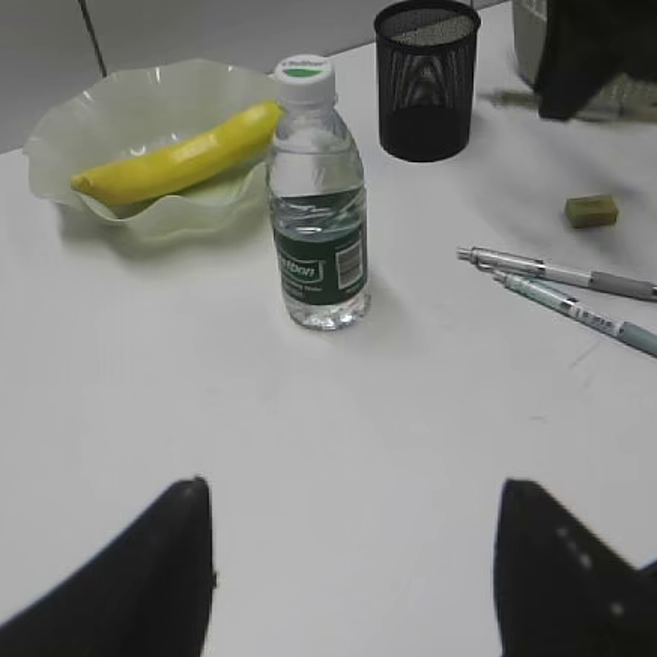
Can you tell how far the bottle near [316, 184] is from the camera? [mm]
418
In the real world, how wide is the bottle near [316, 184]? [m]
0.056
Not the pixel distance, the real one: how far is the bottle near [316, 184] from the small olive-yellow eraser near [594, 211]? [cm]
23.7
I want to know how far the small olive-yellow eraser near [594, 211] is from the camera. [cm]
54.4
